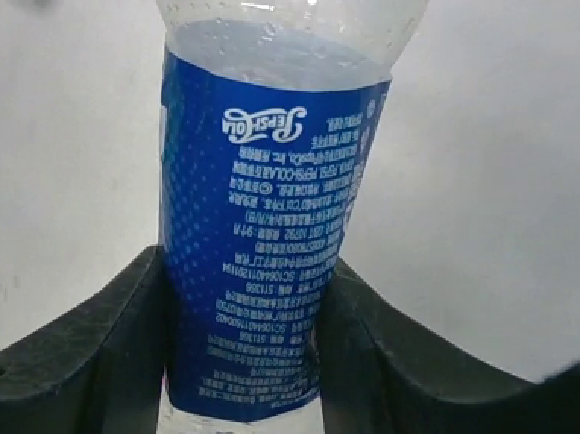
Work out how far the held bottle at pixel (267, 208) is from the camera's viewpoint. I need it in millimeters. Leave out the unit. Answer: 109
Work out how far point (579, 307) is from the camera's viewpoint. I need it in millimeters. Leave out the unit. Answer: 352
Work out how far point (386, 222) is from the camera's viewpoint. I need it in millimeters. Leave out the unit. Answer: 363
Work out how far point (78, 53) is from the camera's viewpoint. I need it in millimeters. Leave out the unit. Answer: 382
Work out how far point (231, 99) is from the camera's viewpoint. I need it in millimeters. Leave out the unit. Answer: 99
